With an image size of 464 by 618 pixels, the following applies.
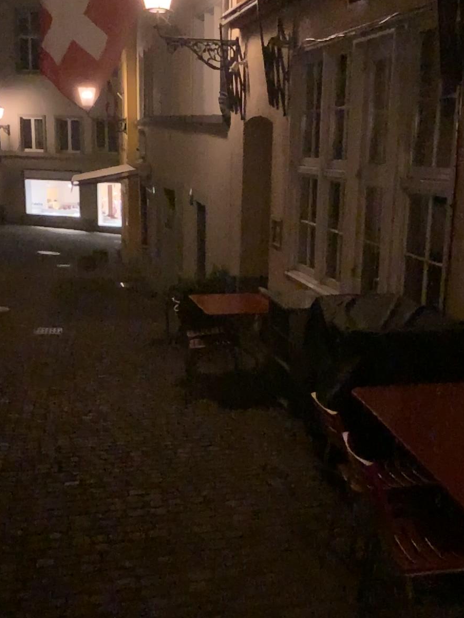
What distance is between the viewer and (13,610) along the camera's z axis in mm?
3340

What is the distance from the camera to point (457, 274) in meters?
4.75

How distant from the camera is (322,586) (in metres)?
3.51

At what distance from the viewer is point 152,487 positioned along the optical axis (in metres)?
4.80

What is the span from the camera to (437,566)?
2.68 metres

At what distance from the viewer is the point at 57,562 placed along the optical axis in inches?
149

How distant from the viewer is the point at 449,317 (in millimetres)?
4831

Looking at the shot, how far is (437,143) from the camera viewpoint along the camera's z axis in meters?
4.90

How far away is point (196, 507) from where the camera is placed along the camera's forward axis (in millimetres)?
4487
